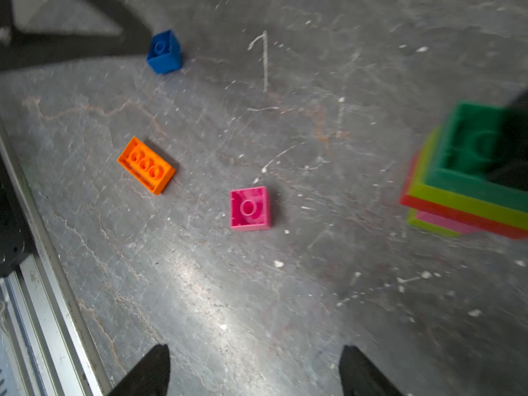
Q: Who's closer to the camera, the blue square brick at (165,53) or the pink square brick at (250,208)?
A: The pink square brick is closer to the camera.
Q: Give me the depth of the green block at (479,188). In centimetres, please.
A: Roughly 10.4 centimetres.
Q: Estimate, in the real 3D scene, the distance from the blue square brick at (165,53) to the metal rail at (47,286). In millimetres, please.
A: About 276 millimetres apart.
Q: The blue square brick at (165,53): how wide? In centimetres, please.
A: I'd say 4.0 centimetres.
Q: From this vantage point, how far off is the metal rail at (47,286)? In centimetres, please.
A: Approximately 27.3 centimetres.
